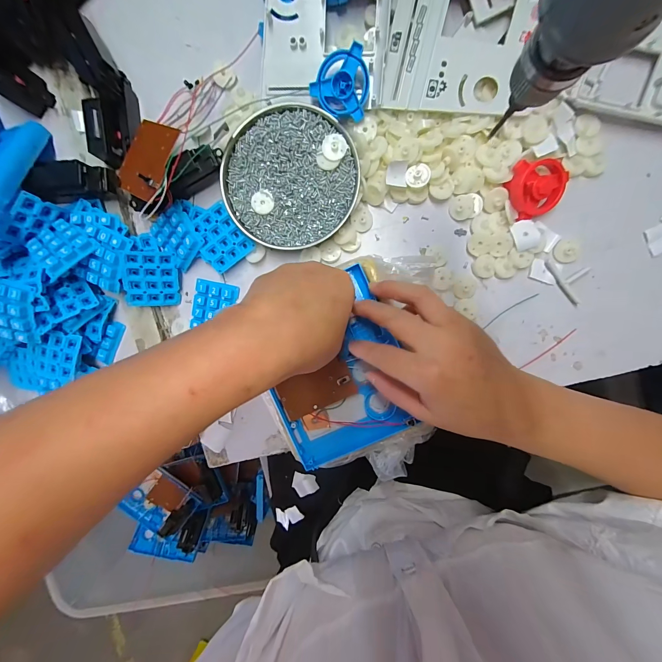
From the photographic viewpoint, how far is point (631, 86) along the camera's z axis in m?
0.280

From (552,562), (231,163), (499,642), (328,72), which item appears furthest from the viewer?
(231,163)

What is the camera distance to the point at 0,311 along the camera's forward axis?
28.3 centimetres

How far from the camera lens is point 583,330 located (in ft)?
1.013

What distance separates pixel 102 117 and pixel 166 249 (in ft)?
0.456

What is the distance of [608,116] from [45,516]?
496mm

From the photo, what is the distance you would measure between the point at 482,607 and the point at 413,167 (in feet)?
1.154

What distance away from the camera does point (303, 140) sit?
297mm

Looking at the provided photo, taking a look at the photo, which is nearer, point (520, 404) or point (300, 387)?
point (520, 404)

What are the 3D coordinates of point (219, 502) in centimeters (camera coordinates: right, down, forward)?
(-27.3, 41.9, 74.0)

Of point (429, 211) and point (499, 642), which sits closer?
point (499, 642)

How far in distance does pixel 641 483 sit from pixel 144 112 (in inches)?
22.82

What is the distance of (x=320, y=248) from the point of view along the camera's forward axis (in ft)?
1.048

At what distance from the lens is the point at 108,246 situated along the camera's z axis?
11.77 inches

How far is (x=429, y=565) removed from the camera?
22.8 cm

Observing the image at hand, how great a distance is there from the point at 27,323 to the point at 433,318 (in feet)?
1.222

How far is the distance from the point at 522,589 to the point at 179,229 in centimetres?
41.0

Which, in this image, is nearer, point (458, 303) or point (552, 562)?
point (552, 562)

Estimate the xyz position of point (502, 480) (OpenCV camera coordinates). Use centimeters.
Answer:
(19.9, 17.3, 35.0)

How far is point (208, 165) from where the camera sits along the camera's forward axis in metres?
0.302

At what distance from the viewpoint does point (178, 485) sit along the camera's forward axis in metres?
0.724

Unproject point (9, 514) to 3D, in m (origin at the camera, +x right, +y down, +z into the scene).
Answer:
(-0.126, 0.072, 0.118)

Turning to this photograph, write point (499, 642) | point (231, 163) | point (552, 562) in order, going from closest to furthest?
point (499, 642), point (552, 562), point (231, 163)
